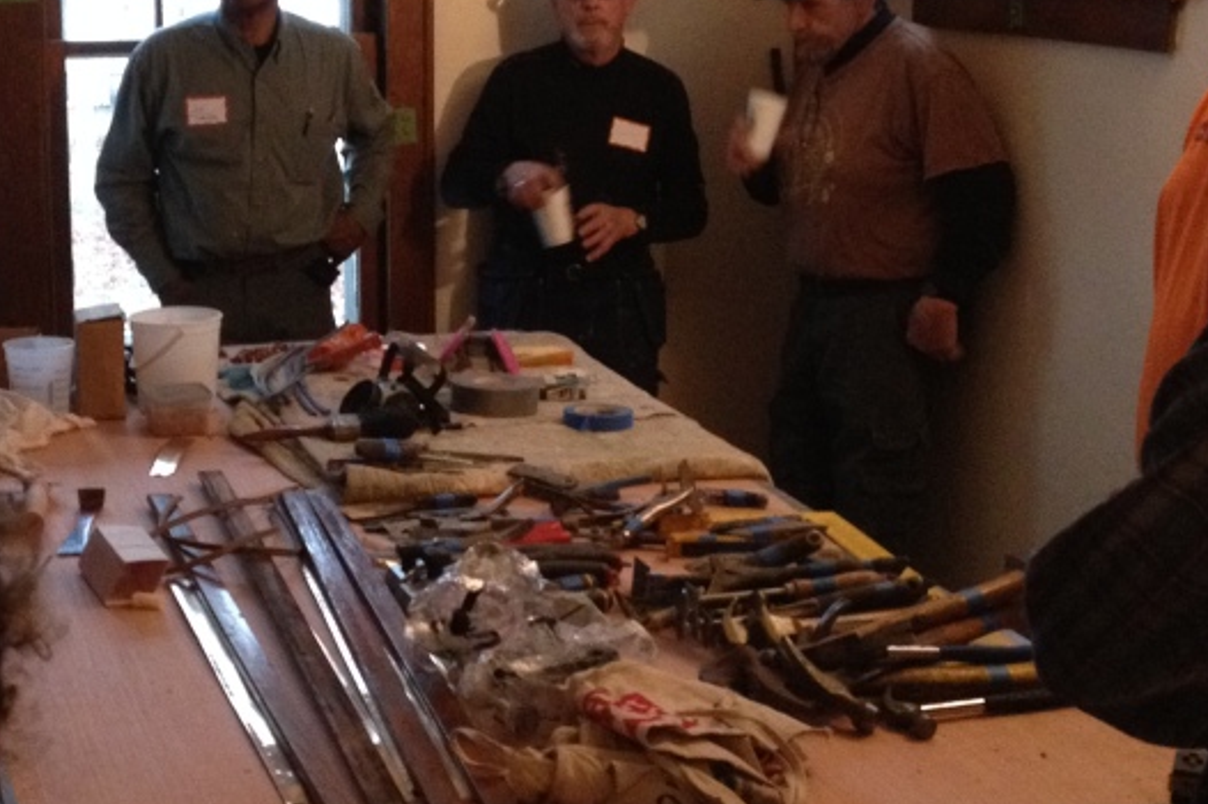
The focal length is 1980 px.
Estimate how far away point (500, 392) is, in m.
3.162
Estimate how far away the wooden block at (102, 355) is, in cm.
326.2
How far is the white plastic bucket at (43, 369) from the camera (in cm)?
327.0
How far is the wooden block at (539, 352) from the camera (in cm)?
358.8
